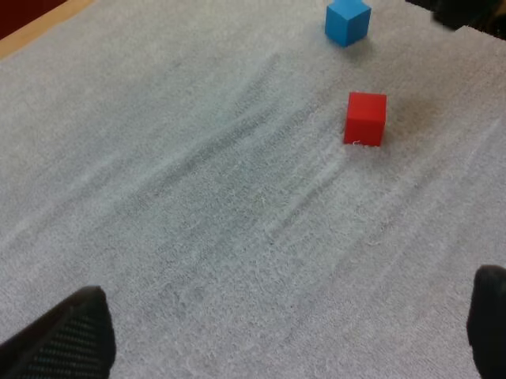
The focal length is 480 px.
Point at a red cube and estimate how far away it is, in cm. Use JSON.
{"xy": [365, 118], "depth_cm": 49.3}
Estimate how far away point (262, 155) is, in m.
0.516
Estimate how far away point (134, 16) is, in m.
0.672
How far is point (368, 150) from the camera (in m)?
0.515
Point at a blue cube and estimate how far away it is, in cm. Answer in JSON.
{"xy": [347, 20], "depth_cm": 58.9}
